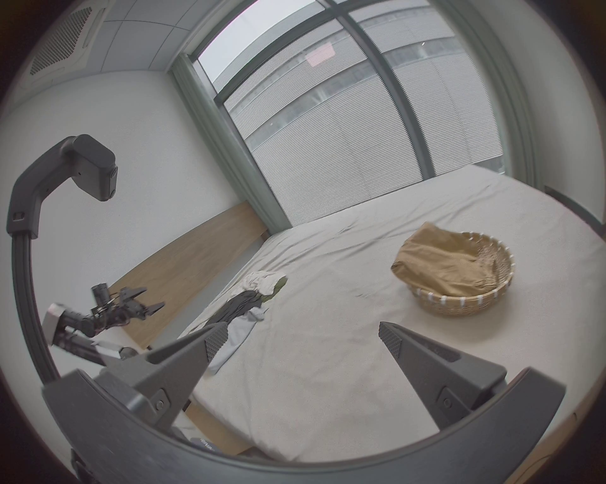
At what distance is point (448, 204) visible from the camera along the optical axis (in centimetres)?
60.0

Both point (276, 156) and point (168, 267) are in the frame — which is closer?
point (168, 267)

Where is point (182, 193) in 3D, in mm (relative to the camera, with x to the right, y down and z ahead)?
(-991, -405, 1141)

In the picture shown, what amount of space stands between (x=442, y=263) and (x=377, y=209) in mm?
766

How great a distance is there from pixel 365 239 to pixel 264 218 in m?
1.191

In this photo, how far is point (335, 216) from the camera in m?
1.287

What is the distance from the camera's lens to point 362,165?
1242mm

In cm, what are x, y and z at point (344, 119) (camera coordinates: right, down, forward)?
(33.6, -99.5, 110.5)

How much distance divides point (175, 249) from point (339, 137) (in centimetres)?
150.9

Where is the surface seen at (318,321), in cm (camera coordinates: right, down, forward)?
(5.1, 24.4, 47.5)

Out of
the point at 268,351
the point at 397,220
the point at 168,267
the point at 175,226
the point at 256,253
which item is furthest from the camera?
the point at 256,253

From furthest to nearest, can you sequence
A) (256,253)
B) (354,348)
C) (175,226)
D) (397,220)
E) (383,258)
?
1. (256,253)
2. (175,226)
3. (397,220)
4. (383,258)
5. (354,348)

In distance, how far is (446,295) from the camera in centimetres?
24.5

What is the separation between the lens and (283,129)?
1294 millimetres

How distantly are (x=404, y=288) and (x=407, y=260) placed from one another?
12.6 cm

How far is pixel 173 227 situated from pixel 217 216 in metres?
0.377

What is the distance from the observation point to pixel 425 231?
40.5cm

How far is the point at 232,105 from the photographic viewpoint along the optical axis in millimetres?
1299

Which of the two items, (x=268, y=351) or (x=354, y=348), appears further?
(x=268, y=351)

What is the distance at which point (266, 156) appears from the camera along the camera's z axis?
1.477 m

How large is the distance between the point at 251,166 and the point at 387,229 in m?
1.328

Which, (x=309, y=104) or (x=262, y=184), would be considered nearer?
(x=309, y=104)

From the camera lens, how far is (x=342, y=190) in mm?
1399
